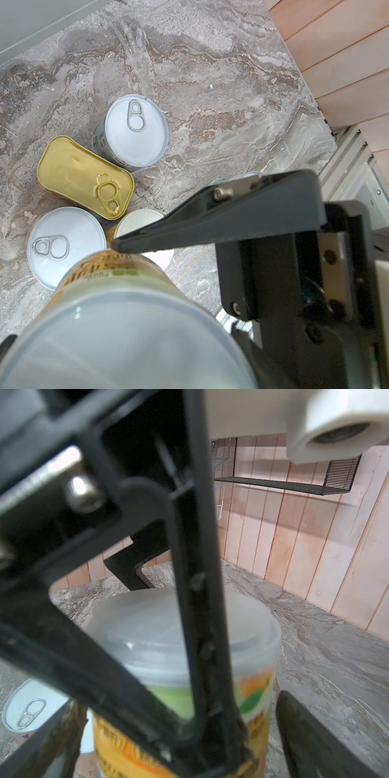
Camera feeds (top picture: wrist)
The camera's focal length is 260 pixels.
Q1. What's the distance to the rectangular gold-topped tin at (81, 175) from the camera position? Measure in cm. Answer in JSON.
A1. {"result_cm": 25.1}

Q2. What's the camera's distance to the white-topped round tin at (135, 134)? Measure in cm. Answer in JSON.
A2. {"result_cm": 27.9}

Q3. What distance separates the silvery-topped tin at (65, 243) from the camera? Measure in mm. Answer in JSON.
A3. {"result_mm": 226}

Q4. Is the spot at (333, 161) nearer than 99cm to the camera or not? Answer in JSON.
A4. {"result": true}

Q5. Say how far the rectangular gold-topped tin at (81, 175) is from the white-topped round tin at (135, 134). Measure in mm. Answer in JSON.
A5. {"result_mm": 73}

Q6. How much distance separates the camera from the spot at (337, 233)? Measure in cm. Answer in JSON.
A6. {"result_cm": 12.8}

